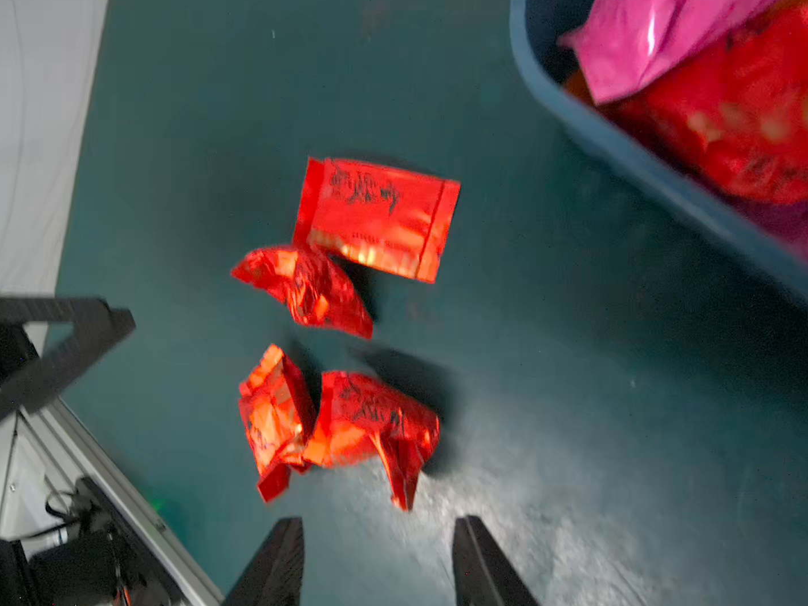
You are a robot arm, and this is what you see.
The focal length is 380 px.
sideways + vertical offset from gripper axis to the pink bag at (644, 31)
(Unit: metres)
0.099 m to the right and 0.115 m up
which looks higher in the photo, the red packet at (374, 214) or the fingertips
The red packet at (374, 214)
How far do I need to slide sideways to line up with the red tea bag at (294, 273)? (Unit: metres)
0.037 m to the left
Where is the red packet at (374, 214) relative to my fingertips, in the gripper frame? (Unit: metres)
0.009 m to the right, 0.043 m up and 0.173 m forward
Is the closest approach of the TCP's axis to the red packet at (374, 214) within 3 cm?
No
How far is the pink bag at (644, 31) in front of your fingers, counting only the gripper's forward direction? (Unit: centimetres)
Approximately 10.0 cm
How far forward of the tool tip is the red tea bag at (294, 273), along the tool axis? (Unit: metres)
Approximately 0.146 m
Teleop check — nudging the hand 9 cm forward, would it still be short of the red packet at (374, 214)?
Yes
